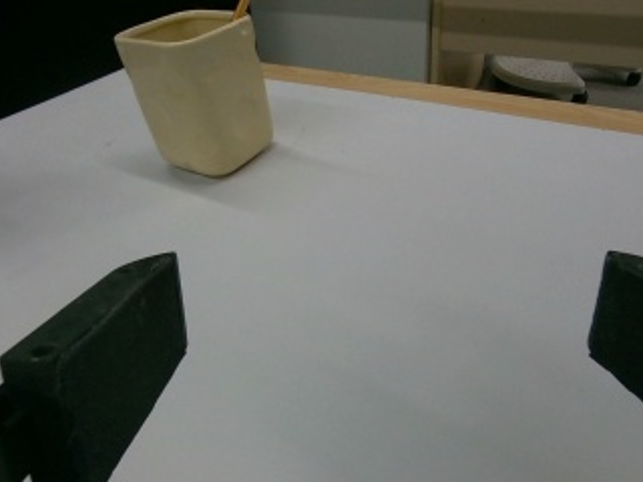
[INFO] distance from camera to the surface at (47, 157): 17.2 inches.
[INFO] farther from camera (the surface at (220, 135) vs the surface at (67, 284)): The surface at (220, 135).
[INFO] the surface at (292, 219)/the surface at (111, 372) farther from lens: The surface at (292, 219).
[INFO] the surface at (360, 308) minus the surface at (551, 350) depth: 1.4 inches.
